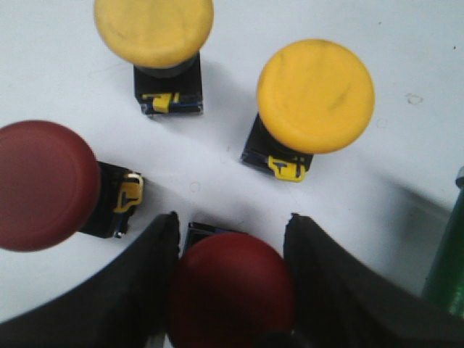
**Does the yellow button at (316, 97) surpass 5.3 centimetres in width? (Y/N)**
N

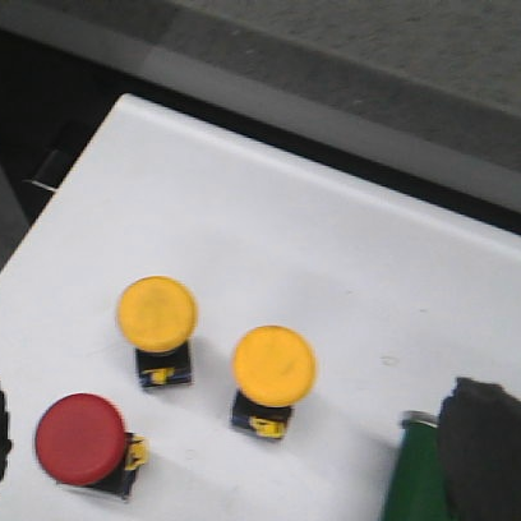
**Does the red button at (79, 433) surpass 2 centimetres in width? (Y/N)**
Y

